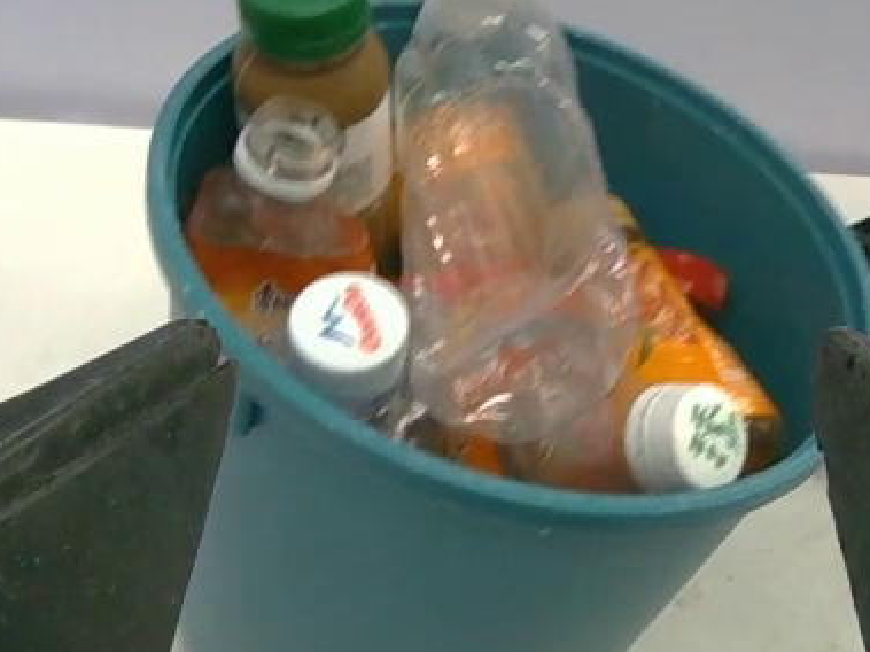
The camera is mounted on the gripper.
### Once the image is turned upside down by a half-turn rotation, is the white cap at [685, 418] on the left or right of the bottle at [272, 235]?
a: right
b: left
b

### Where should a robot be, left or right of the bottle at [272, 235], to pull it away from the side edge of the picture it's nearest?
a: right
b: left
a

### Discarding the one that sits lower in the picture, which of the white cap at [685, 418] or the bottle at [272, 235] is kept?
a: the white cap
b: the bottle
b

